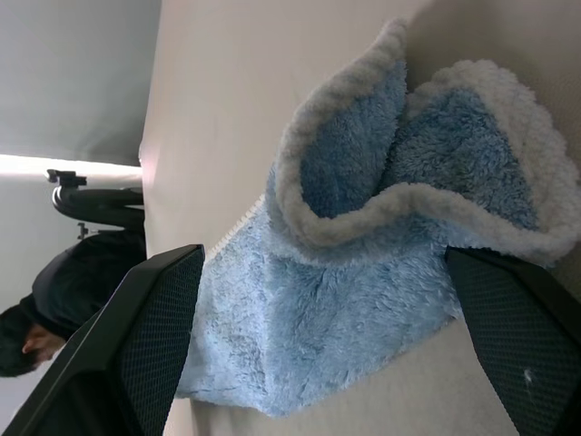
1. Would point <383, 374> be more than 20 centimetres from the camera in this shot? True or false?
False.
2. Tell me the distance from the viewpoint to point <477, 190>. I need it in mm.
85 millimetres.
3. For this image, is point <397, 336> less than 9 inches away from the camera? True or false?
True.
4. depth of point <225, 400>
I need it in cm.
24 centimetres.
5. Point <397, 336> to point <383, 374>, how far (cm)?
2 centimetres.
